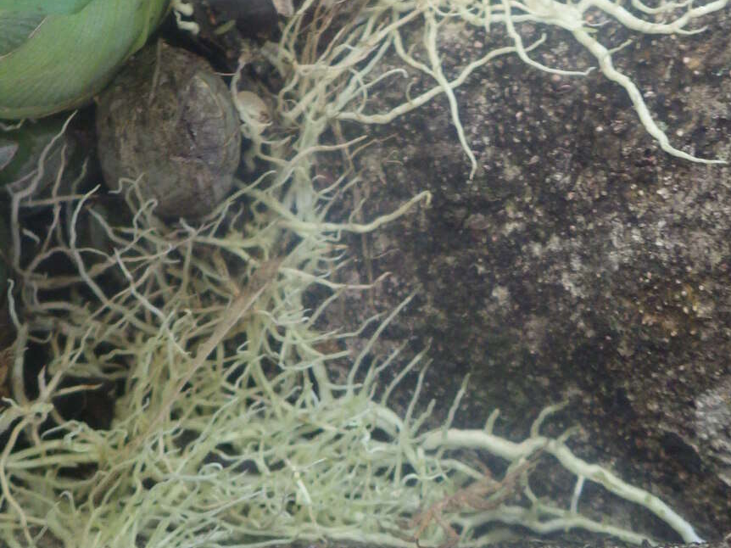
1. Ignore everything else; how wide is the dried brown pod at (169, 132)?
I'd say 2.0 cm.
